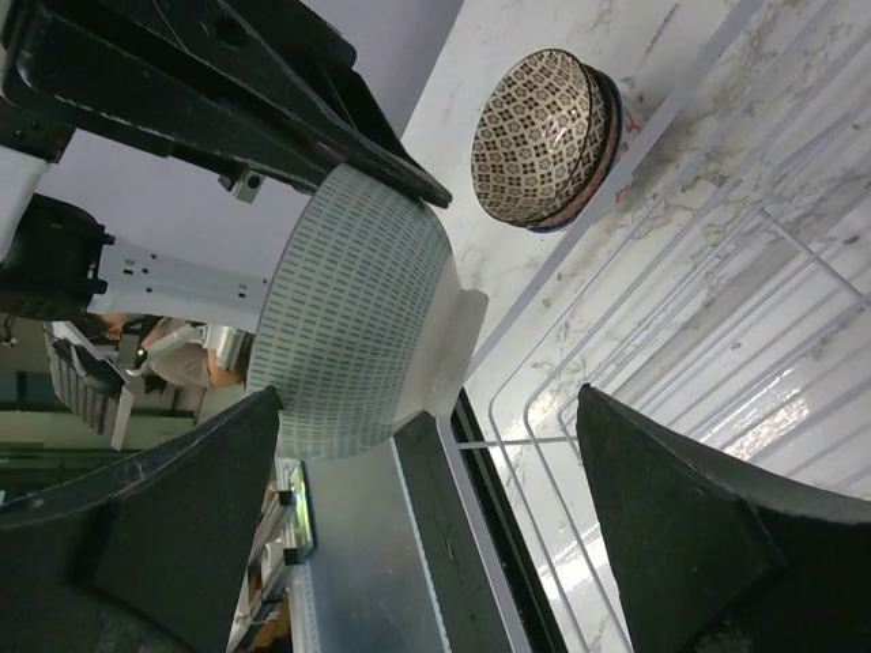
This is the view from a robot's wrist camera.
Sliding the dish rack located at [712, 309] straight sideways out of the frame, which way is the shorter trip, right or left?
=> right
Want the dish rack located at [712, 309] closer to the image centre? Push it from which side, right or left?
=> right
